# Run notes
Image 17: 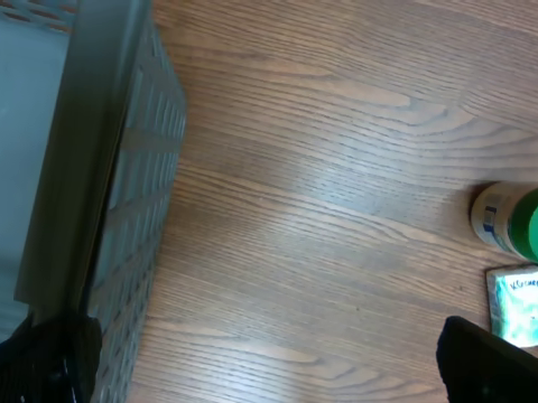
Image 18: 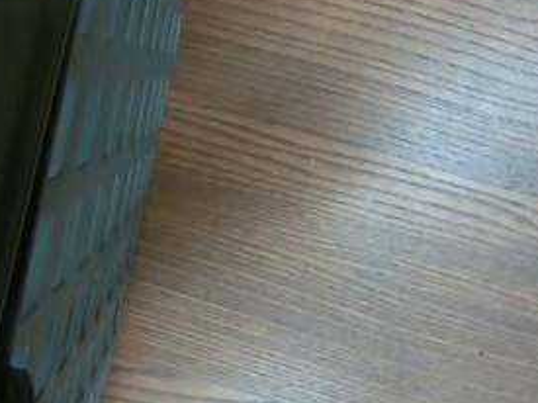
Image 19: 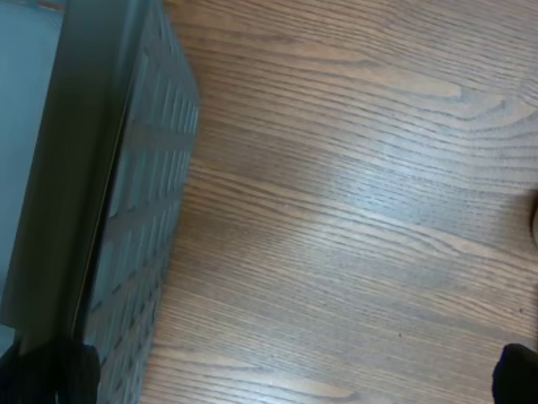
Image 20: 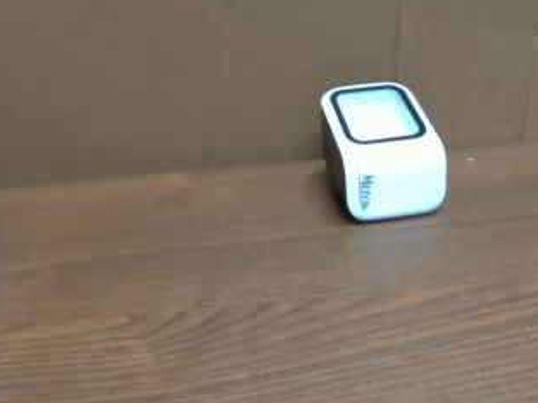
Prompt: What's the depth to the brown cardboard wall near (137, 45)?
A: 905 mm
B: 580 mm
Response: B

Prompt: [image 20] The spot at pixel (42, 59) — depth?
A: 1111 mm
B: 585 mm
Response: B

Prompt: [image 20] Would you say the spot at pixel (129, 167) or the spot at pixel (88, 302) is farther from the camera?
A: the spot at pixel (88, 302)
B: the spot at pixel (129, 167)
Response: B

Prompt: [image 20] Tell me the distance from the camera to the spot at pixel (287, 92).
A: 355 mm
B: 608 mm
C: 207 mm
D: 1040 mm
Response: B

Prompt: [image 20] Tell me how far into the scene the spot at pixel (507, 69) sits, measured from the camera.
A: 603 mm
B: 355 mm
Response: A

